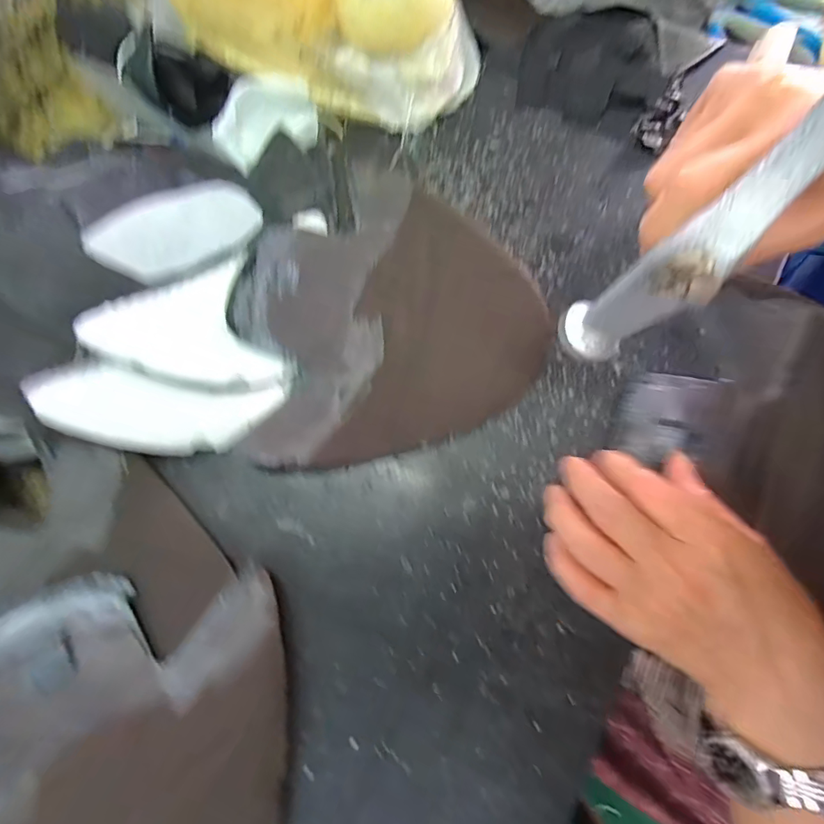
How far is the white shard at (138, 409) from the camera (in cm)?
25.9
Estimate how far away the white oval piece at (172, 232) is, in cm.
28.2
